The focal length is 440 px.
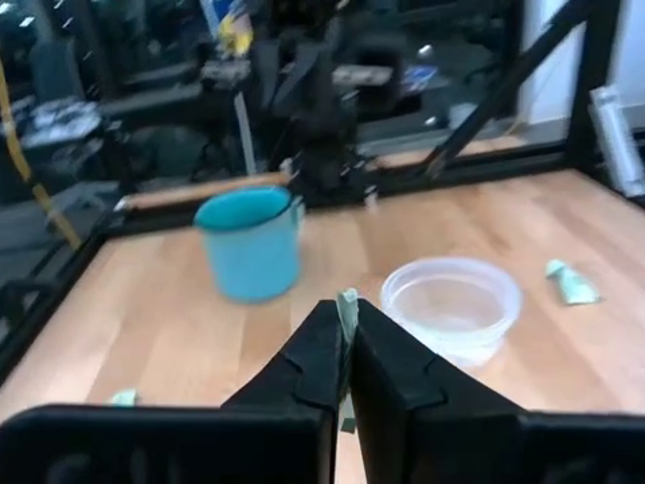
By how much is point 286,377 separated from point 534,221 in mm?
555

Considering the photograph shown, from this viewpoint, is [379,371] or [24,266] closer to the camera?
[379,371]

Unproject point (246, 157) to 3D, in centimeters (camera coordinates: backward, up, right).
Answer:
(-95.6, 18.6, -17.0)

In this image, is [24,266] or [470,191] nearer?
[470,191]

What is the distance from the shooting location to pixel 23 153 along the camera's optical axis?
1608 mm

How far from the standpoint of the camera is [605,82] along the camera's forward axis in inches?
23.78

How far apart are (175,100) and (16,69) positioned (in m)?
2.710

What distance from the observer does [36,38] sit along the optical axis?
108.79 inches

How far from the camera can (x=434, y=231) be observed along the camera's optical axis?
1.832ft

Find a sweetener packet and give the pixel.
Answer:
(348, 312)

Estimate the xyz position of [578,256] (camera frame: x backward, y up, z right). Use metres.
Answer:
(-0.478, -0.015, 0.269)

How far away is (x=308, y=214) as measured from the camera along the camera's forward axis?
64.5 cm

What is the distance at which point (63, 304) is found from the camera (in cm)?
51.1

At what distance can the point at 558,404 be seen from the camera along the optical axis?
12.85 inches

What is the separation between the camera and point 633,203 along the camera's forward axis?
0.559 metres

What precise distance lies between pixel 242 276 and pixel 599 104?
521 millimetres

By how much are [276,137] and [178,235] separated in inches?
15.55

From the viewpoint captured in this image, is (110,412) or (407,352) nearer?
(110,412)
